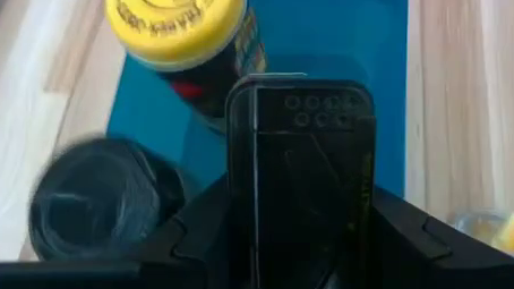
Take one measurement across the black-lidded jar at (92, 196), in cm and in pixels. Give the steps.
Actual size ≈ 4.6 cm
Endpoints: (31, 200), (184, 192)
Apparent size = √((184 − 31)² + (200 − 192)²) = 153 px
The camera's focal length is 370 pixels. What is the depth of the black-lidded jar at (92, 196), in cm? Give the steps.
Distance = focal length × actual size / apparent size = 370 × 4.6 / 153 = 11.1 cm
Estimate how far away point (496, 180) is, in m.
0.189
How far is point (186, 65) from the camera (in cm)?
12.8
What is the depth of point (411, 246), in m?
0.064
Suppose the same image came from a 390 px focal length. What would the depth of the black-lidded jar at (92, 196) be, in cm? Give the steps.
Distance = focal length × actual size / apparent size = 390 × 4.6 / 153 = 11.7 cm
